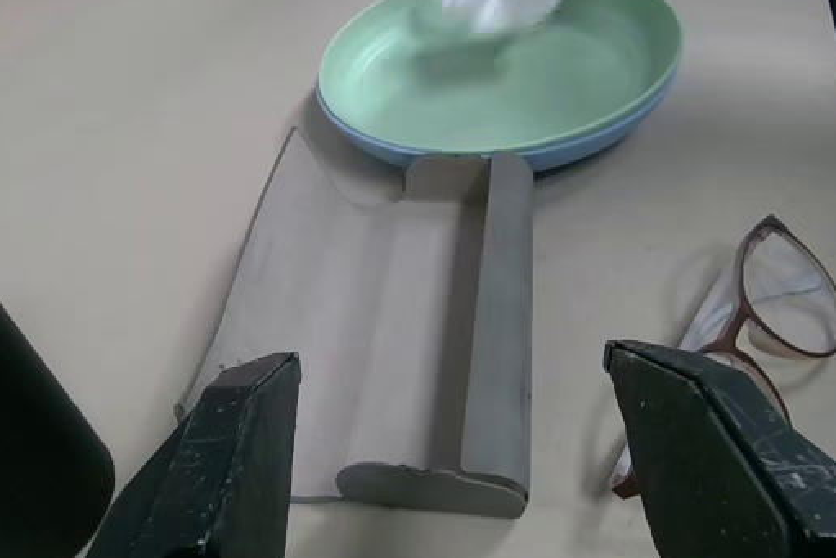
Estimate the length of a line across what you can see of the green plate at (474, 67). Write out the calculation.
True span ≈ 17.6 cm
Edges: (319, 83), (680, 46)
Span in pixels = √((680 - 319)² + (83 - 46)²) = 363 px
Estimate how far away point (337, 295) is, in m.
0.25
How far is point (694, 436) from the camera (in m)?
0.08
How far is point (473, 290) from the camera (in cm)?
23.8
